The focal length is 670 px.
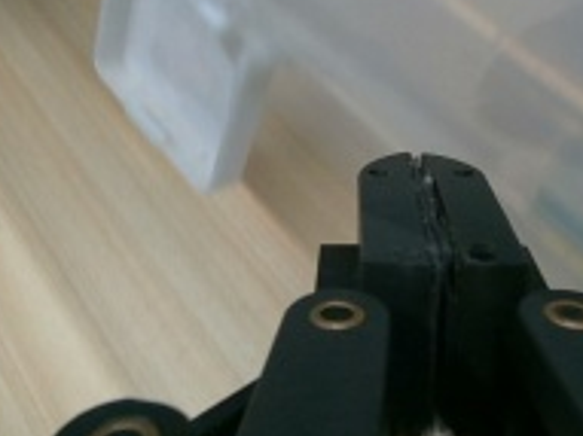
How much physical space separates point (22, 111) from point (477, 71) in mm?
189

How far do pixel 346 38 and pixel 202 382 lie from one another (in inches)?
5.62

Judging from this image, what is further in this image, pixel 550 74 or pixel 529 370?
pixel 550 74

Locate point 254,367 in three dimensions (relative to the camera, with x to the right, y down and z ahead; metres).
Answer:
(-0.011, 0.048, 0.221)

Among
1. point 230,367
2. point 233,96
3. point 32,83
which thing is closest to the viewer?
point 233,96

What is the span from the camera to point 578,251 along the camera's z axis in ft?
0.71

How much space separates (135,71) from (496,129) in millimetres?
127

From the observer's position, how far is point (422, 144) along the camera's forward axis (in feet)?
0.79

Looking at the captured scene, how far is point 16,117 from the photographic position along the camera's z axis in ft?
0.95

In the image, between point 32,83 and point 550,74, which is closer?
point 550,74

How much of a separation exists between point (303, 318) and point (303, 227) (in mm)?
162

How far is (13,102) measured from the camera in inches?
11.50

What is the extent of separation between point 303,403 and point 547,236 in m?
0.18

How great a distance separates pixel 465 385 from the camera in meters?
0.08

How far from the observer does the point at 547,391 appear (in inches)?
2.54

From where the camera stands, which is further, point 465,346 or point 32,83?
point 32,83

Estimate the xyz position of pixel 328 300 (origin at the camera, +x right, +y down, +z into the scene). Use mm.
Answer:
(4, 9, 76)

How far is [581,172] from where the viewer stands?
0.731ft

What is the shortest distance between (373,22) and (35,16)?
0.515 ft

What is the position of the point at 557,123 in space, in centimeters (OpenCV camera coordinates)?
(9.7, -3.4, 23.1)

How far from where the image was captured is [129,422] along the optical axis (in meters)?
0.06

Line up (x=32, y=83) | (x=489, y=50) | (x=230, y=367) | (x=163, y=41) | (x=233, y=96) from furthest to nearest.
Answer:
(x=32, y=83)
(x=489, y=50)
(x=230, y=367)
(x=163, y=41)
(x=233, y=96)

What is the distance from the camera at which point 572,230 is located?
0.22 m
